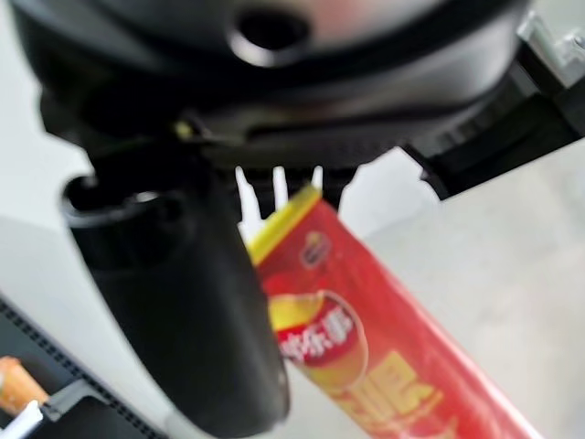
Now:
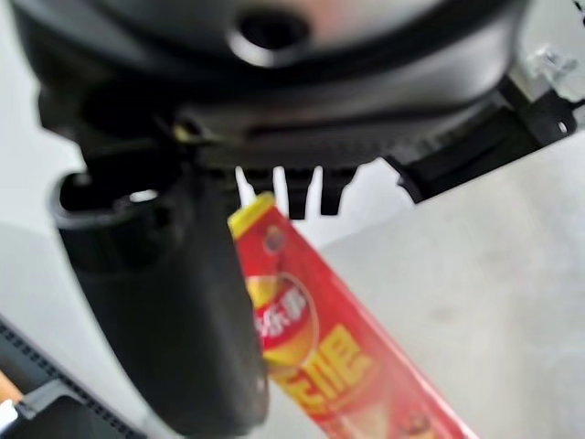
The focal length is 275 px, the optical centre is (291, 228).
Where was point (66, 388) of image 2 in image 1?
[90, 388]
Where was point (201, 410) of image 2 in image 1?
on the gripper
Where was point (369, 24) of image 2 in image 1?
on the gripper
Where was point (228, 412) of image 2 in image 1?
on the gripper
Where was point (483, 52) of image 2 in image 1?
on the gripper
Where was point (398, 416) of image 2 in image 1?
out of view
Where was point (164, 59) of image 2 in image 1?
on the gripper
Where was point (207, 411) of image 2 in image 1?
on the gripper
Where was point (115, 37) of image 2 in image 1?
on the gripper
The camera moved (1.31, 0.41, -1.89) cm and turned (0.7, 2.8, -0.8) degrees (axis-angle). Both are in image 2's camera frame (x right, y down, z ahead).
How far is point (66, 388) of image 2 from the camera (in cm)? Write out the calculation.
Match in image 1: (90, 388)
Lens distortion: small
With the camera's turn undone = (90, 388) rotated by (-0.7, -2.8, 0.8) degrees = (65, 396)
Parallax in y = 396 − 388 = 8 px, too small to triangulate
Estimated depth ≈ 61.6 cm
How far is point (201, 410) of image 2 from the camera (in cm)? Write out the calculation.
Match in image 1: it moves with the camera, so can't triangulate
Estimated depth ≈ 7.0 cm
